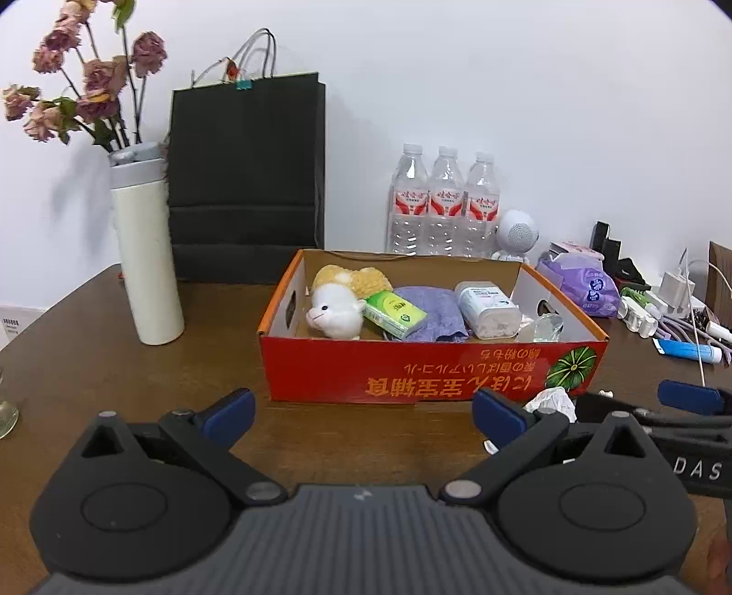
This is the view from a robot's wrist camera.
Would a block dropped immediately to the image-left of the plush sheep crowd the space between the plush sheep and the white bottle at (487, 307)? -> no
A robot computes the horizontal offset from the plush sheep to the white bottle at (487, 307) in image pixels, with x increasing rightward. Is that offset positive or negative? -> positive
